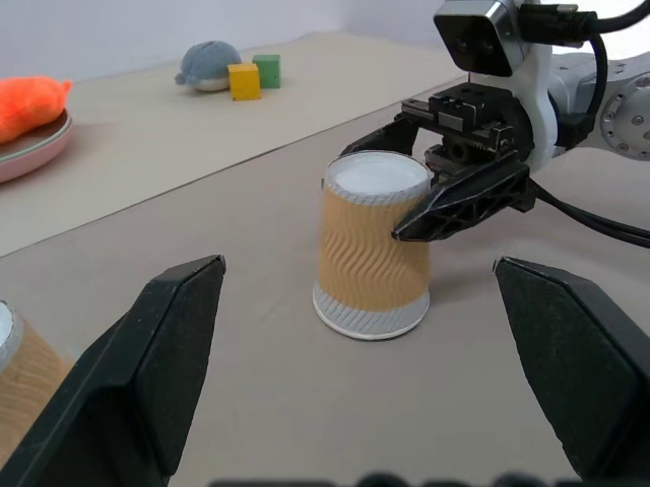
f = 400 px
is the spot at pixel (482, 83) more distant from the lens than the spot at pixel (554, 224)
no

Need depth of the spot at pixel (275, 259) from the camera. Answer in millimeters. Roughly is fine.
279 millimeters, roughly.

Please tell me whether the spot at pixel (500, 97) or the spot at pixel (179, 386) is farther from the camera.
The farther one is the spot at pixel (500, 97).

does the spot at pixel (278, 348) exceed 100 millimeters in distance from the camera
yes

